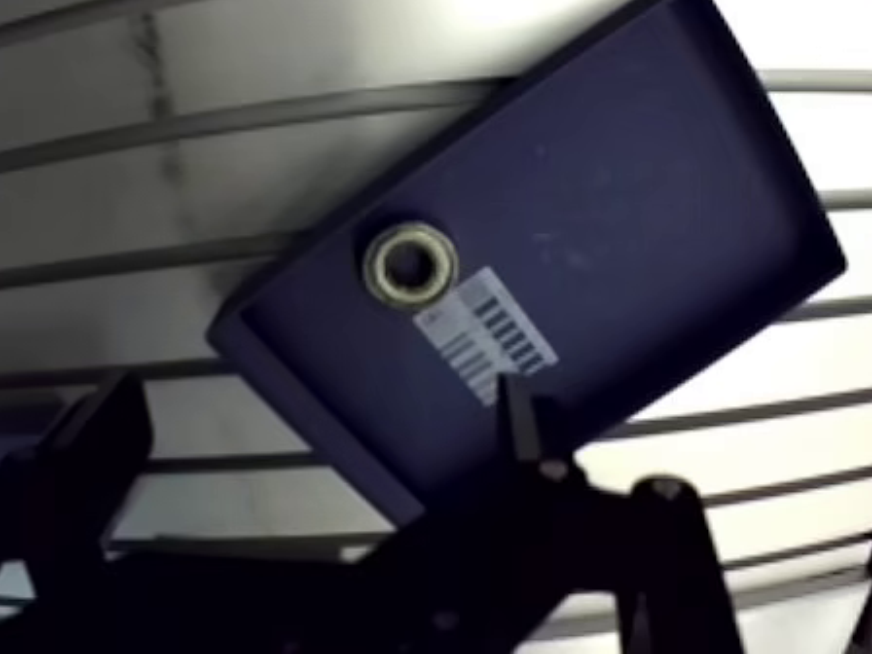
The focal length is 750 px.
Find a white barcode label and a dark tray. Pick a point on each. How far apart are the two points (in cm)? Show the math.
White barcode label: pixel (479, 329), depth ≈ 28.8 cm
Dark tray: pixel (616, 187), depth ≈ 26.7 cm
Offset in the image plane ≈ 7.2 cm
Depth offset = 28.8 - 26.7 = 2.1 cm
Straight-line distance = √(offset in the image plane² + depth offset²) = √(7.2² + 2.1²) = 7.5 cm
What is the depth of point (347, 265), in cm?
27.5
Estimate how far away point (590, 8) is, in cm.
24.3
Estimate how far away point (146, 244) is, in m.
0.273
